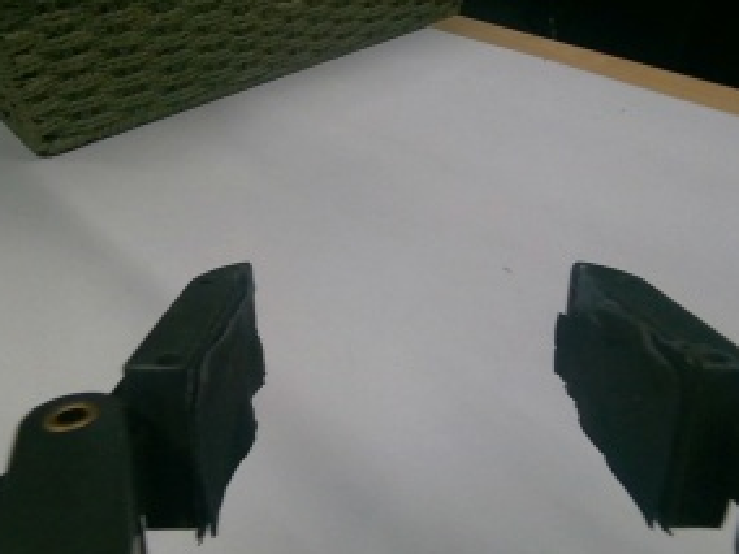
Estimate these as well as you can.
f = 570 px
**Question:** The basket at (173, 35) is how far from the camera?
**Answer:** around 34.0 centimeters

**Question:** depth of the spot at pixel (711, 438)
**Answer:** around 6.4 centimeters

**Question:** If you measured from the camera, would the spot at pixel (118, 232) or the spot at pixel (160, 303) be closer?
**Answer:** the spot at pixel (160, 303)

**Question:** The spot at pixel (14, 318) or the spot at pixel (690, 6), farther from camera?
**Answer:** the spot at pixel (690, 6)

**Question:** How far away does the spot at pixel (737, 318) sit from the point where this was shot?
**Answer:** around 22.6 centimeters

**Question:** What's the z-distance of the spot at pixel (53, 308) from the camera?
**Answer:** around 23.3 centimeters

